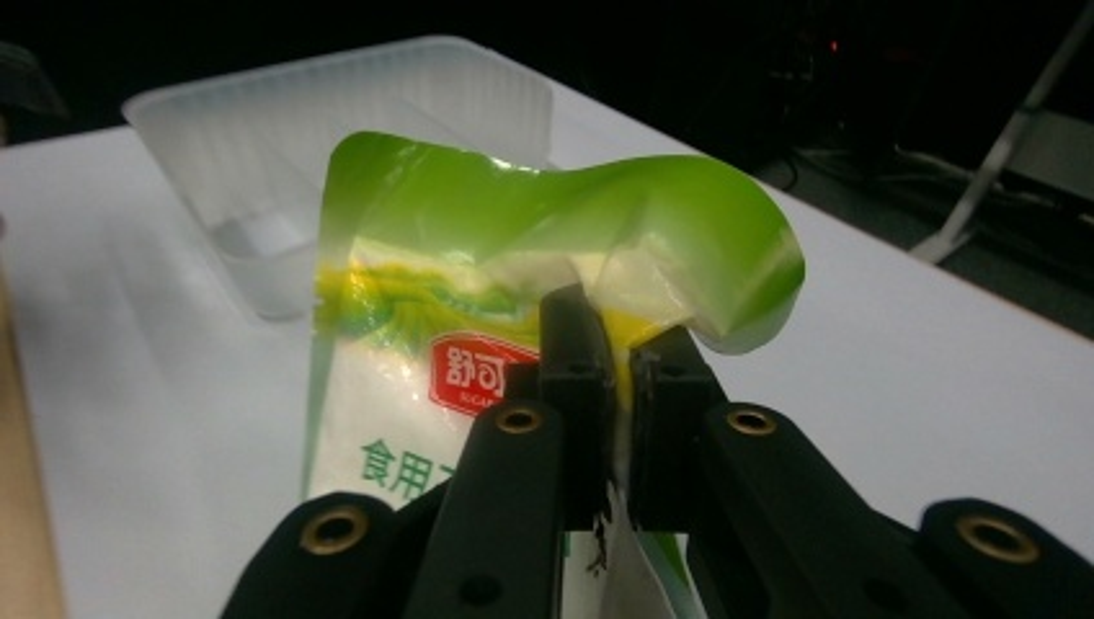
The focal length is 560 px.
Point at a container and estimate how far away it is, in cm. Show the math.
Pixel: (241, 132)
Edge pixels: (196, 220), (481, 47)
Apparent size = √((481 − 196)² + (220 − 47)²) = 333 px
True size ≈ 24.1 cm
Depth = focal length × true size / apparent size = 560 × 24.1 / 333 = 40.5 cm
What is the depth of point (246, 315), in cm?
33.0
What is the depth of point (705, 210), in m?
0.10
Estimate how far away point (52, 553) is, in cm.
22.6
